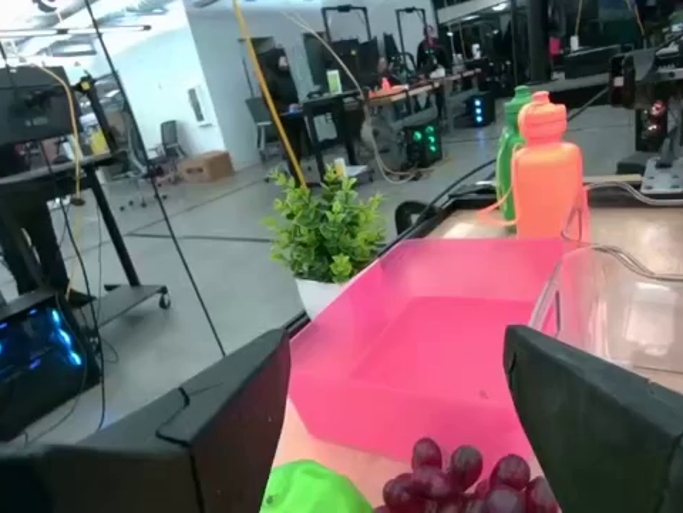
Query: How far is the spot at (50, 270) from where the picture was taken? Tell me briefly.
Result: 2.56 metres, roughly.
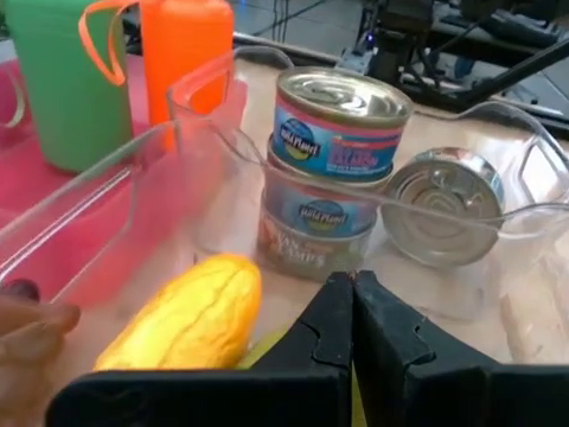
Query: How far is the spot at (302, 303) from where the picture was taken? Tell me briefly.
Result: 0.26 metres, roughly.
